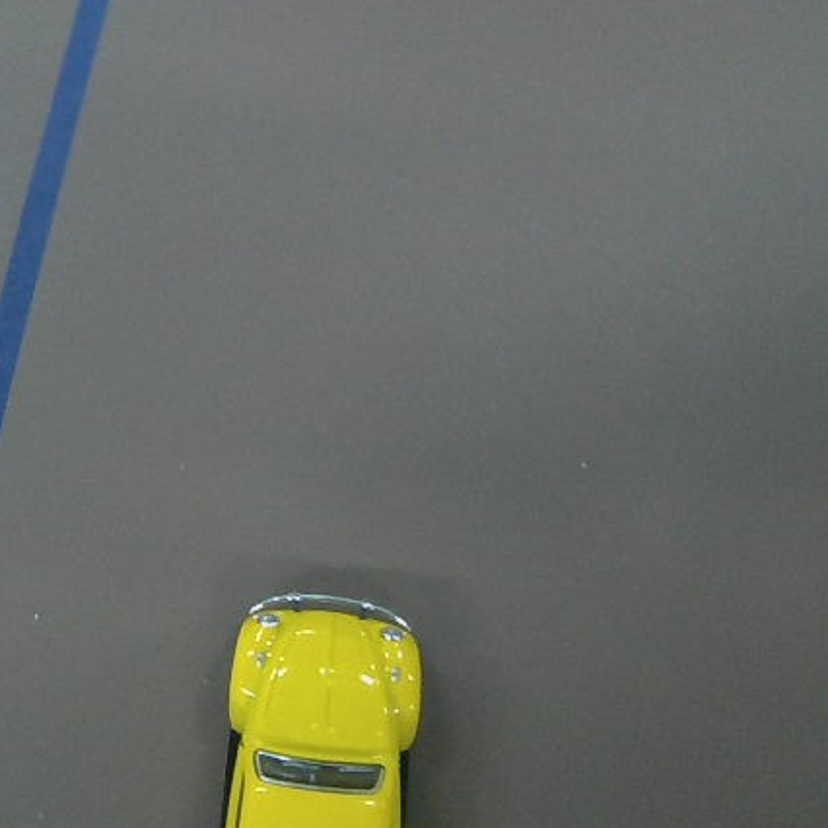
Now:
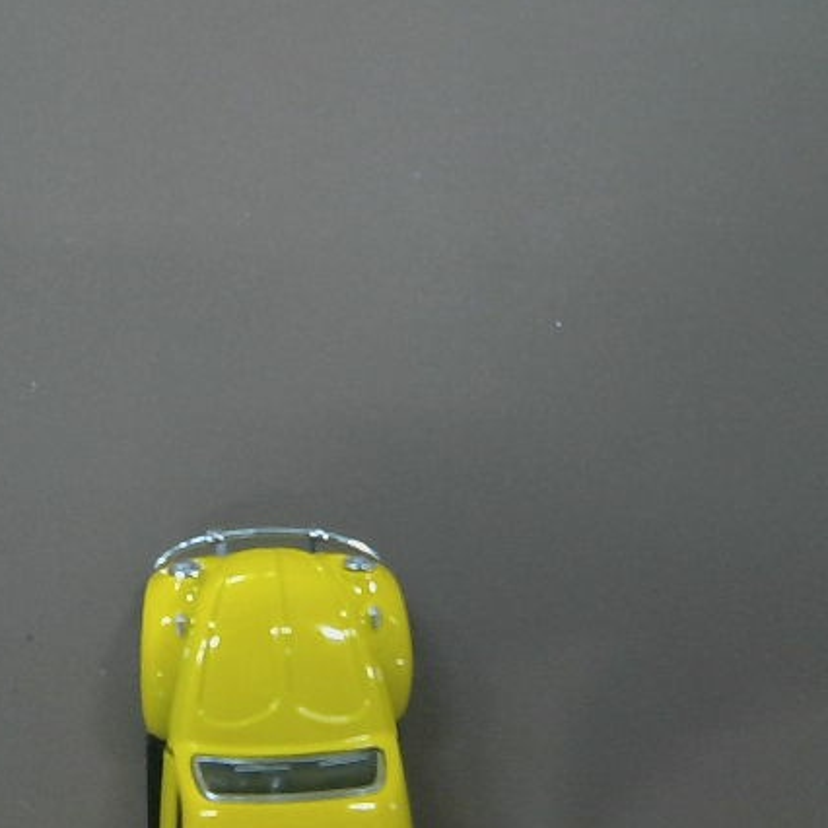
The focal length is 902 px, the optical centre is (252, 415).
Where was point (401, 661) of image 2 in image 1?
[413, 707]
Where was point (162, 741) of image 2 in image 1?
[239, 736]
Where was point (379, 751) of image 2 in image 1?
[382, 767]
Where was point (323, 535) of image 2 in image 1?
[371, 607]
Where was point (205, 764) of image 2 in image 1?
[263, 756]
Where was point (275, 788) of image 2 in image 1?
[307, 780]
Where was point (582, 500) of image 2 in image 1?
[582, 604]
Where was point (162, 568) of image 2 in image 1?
[254, 614]
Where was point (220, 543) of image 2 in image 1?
[297, 603]
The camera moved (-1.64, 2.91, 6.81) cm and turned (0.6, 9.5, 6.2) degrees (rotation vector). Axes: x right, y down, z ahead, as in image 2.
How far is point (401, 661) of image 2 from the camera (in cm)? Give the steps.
In image 1: (413, 707)
Lens distortion: small
With the camera's turn undone = (413, 707) rotated by (-0.6, -9.5, -6.2) degrees = (293, 701)
Shift in x = 293 - 401 = -108 px
Pixels from centre = 293 - 252 = 41 px
Depth = (focal length · move right - pixels from centre · move ahead) / shift = (902 · (-1.64) - 41 · 6.81) / (-108) = (-1479.28 - 279.21) / (-108) = -1758.49 / (-108) = 16.3 cm
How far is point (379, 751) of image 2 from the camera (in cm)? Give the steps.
In image 1: (382, 767)
Lens distortion: small
With the camera's turn undone = (382, 767) rotated by (-0.6, -9.5, -6.2) degrees = (269, 765)
Shift in x = 269 - 379 = -110 px
Pixels from centre = 269 - 252 = 17 px
Depth = (focal length · move right - pixels from centre · move ahead) / shift = (902 · (-1.64) - 17 · 6.81) / (-110) = (-1479.28 - 115.77) / (-110) = -1595.05 / (-110) = 14.5 cm
